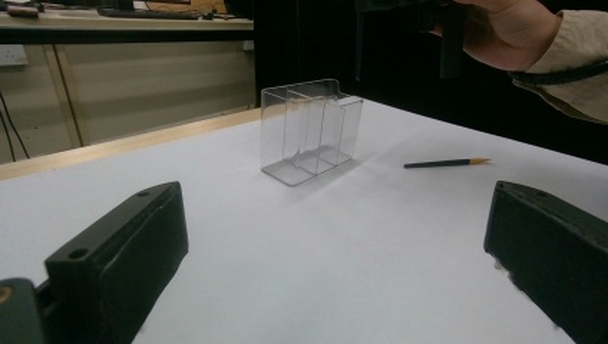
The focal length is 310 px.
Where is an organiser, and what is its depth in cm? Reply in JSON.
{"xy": [311, 115], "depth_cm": 33.1}
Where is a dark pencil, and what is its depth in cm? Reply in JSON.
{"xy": [475, 161], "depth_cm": 45.7}
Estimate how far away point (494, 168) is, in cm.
45.0
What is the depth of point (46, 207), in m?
0.289
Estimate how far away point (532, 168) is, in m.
0.460
